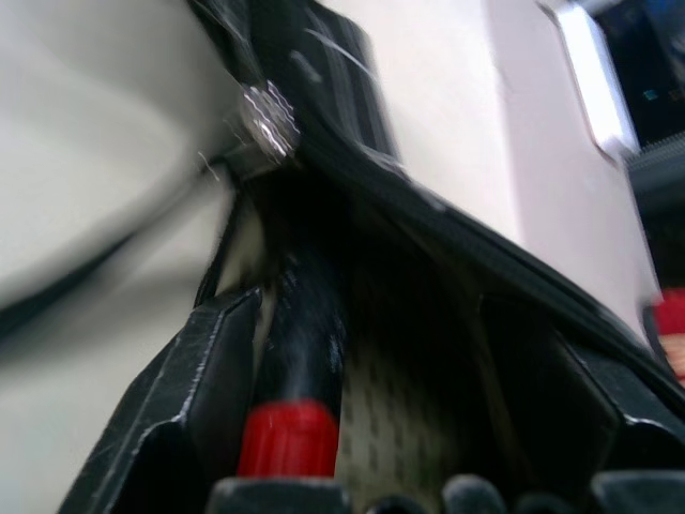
(1) Compute the norm of the vector from the spot at [171, 291] to the red marker @ [302, 352].
Solution: 55 millimeters
(2) For my depth test, please say which of the spot at [326, 135] and the spot at [576, 336] is the farther object.
Solution: The spot at [326, 135]
(3) How far off is the red marker @ [302, 352] from whoever took this picture?
Solution: 79 millimeters
(4) Is the spot at [170, 373] at less than 30 millimeters from the camera? (yes/no)
Solution: No
(5) How much distance separates the camera from the spot at [99, 102]?
Solution: 126 millimeters
